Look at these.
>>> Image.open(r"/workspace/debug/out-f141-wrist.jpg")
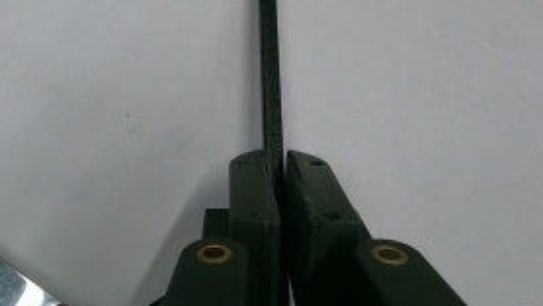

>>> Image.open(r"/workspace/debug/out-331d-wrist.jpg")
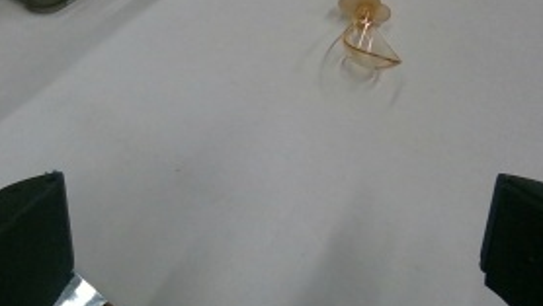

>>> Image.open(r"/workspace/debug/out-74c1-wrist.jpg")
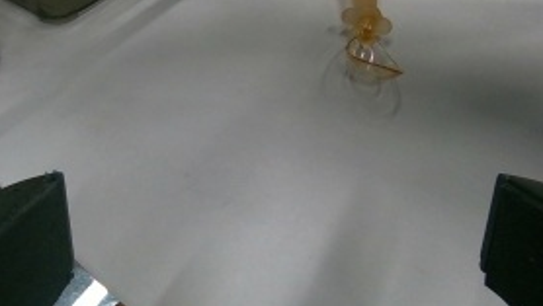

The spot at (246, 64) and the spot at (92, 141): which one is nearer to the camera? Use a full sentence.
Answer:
Comparing how far the spot at (246, 64) and the spot at (92, 141) are from the camera, the nearer is the spot at (92, 141).
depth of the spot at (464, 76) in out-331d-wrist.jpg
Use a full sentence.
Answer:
Relative to the camera, the spot at (464, 76) in out-331d-wrist.jpg sits at a depth of 21.6cm.
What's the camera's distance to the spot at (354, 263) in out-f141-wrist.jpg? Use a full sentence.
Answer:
The distance between the lens and the spot at (354, 263) in out-f141-wrist.jpg is 7.2cm.
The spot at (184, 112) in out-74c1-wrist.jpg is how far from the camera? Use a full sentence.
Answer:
The spot at (184, 112) in out-74c1-wrist.jpg is at a depth of 17.6cm.
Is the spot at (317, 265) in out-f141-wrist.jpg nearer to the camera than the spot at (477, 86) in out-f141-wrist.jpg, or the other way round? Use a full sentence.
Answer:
Depth-wise, of the spot at (477, 86) in out-f141-wrist.jpg and the spot at (317, 265) in out-f141-wrist.jpg, the nearer is the spot at (317, 265) in out-f141-wrist.jpg.
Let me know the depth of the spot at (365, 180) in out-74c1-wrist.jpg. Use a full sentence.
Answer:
Seen from the camera, the spot at (365, 180) in out-74c1-wrist.jpg lies at a depth of 17.2cm.
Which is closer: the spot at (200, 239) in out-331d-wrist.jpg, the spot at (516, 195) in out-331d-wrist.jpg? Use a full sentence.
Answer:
Comparing the spot at (200, 239) in out-331d-wrist.jpg with the spot at (516, 195) in out-331d-wrist.jpg, the nearer to the camera is the spot at (516, 195) in out-331d-wrist.jpg.
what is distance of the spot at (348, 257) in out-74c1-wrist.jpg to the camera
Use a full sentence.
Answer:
The spot at (348, 257) in out-74c1-wrist.jpg lies at roughly 14.8cm from the camera.
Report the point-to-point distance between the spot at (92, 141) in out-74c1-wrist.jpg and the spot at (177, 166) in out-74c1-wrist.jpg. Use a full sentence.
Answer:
The distance of the spot at (92, 141) in out-74c1-wrist.jpg from the spot at (177, 166) in out-74c1-wrist.jpg is about 3.4cm.
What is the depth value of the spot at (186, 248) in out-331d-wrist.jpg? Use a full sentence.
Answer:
The range from the camera to the spot at (186, 248) in out-331d-wrist.jpg is 13.5cm.
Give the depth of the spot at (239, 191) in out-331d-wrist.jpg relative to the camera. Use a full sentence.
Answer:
The spot at (239, 191) in out-331d-wrist.jpg lies at roughly 15.2cm from the camera.
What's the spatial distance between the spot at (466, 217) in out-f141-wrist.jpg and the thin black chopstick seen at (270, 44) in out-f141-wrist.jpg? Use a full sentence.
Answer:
The 3D distance between the spot at (466, 217) in out-f141-wrist.jpg and the thin black chopstick seen at (270, 44) in out-f141-wrist.jpg comes to 7.5cm.
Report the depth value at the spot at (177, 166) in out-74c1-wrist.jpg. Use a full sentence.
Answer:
The camera's distance to the spot at (177, 166) in out-74c1-wrist.jpg comes out to 15.8cm.
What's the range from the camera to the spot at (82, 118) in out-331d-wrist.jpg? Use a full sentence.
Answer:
The spot at (82, 118) in out-331d-wrist.jpg has a depth from the camera of 15.8cm.
